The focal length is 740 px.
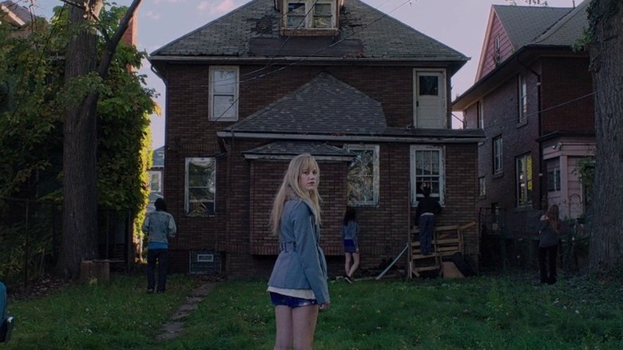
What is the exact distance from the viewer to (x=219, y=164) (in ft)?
63.4

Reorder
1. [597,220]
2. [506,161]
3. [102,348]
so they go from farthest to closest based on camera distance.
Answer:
[506,161] → [597,220] → [102,348]

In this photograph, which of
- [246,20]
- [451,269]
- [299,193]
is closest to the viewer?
[299,193]

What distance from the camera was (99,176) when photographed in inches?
789

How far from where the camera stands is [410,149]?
60.2ft

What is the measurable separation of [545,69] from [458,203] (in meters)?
6.76

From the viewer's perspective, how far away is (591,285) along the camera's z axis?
39.3 feet

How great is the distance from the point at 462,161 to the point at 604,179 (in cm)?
563

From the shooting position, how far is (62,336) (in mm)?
7832

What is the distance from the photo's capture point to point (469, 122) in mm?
32719

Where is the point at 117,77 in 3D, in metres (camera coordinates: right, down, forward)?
(-5.46, -2.72, 20.62)

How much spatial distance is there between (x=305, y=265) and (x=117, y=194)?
15670 millimetres

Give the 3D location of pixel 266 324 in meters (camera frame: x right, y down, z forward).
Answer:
(-0.56, 1.86, 9.13)

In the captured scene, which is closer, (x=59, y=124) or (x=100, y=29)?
(x=100, y=29)

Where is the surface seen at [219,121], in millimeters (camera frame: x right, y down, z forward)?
(-2571, -1480, 20484)

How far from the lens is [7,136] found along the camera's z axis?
19.4 m

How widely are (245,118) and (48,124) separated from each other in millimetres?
5201

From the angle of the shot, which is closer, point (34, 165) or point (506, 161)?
point (34, 165)

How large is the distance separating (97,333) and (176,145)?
12.2 m

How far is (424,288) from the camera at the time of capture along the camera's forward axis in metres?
12.7

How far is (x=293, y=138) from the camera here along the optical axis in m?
17.6

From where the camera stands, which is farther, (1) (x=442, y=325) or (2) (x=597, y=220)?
(2) (x=597, y=220)

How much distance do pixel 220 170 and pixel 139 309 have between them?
9.02 meters
